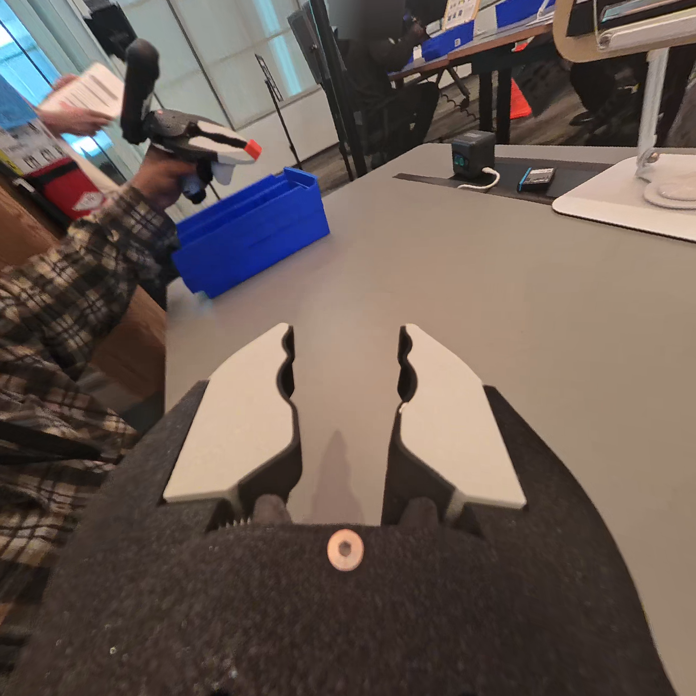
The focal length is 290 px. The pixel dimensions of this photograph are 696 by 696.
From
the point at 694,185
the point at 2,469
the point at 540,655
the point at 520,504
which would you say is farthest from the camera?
the point at 694,185

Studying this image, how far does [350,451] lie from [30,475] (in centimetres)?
28.8

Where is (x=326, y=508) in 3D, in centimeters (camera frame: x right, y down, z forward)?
(-1.7, 12.3, 22.5)

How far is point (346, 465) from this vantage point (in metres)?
0.24

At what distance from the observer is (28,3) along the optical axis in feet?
9.30

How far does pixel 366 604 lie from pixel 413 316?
12.37 inches

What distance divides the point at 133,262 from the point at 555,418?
24.31 inches

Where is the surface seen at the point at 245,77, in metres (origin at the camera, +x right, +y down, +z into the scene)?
(-1.399, -3.703, 3.991)

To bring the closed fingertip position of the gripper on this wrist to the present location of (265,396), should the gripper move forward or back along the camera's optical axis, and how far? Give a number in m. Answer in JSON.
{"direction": "back", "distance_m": 0.058}

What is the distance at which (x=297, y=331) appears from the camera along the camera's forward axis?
15.44 inches

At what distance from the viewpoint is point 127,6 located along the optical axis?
3.29m

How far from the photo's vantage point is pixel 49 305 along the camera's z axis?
41.7 cm

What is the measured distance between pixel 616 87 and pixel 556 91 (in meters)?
0.49

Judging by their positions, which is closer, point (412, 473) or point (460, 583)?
point (460, 583)

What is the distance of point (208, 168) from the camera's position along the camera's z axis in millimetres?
463

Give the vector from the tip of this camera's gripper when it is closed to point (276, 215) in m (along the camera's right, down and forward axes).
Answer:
(-0.124, -0.222, 0.365)

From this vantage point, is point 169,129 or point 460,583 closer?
point 460,583

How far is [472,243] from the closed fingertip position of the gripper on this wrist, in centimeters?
33.5

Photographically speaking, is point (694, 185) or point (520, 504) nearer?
point (520, 504)

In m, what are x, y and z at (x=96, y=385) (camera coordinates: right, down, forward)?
(-1.597, 0.236, 1.852)

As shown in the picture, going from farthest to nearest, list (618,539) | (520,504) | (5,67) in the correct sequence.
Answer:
1. (5,67)
2. (618,539)
3. (520,504)

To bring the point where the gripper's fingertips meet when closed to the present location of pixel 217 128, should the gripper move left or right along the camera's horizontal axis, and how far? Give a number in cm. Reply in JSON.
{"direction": "left", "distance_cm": 20.5}

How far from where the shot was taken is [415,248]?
437mm

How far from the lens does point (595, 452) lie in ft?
0.63

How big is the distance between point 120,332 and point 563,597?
0.89 meters

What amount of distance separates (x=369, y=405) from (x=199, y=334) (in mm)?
339

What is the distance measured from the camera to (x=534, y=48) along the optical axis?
1448 mm
